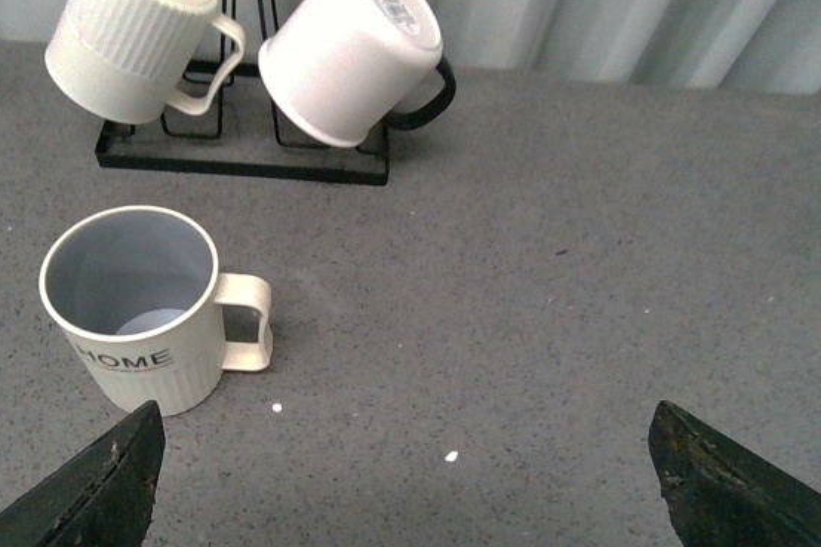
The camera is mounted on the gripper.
> Could you tell me how far to the left or right the cup at [134, 288] is from the fingers? (in metres)
0.135 m left to line up with the cup at [134, 288].
> What's the depth to the cup at [134, 288]? (in metres)
About 0.349 m from the camera.
